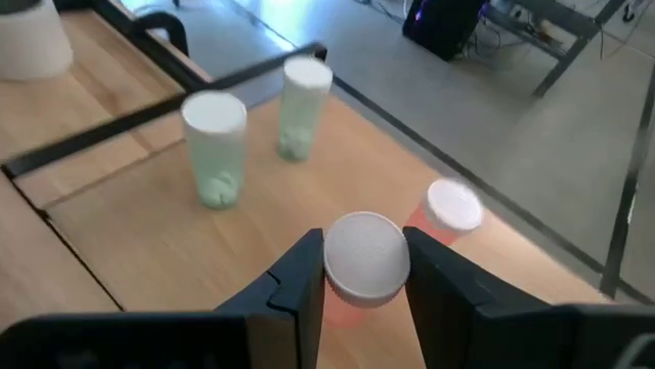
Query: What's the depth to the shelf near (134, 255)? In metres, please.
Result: 0.157m.
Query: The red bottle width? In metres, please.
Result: Best guess: 0.023m.
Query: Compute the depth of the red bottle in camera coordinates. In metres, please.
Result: Approximately 0.089m.
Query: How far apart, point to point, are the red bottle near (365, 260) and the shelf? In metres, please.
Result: 0.125m
